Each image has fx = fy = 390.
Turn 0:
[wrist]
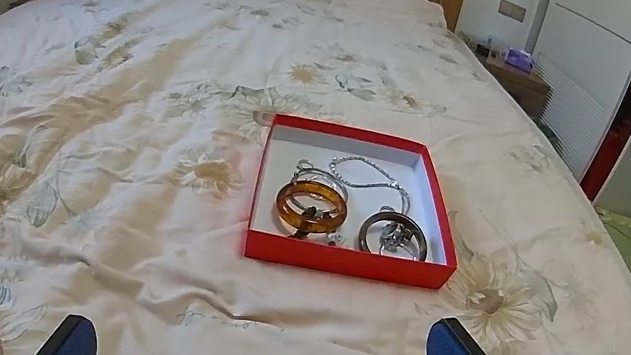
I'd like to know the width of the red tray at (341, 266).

about 0.216m

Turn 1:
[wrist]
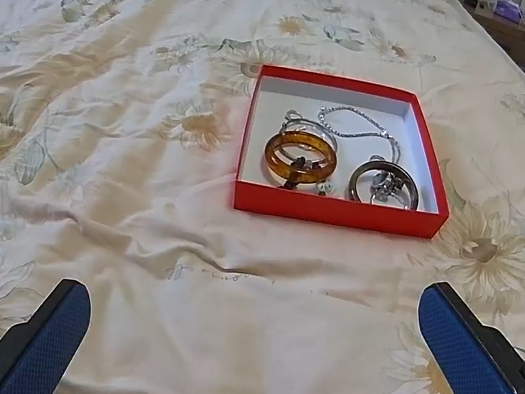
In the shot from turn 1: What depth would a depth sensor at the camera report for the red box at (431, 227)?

about 0.340m

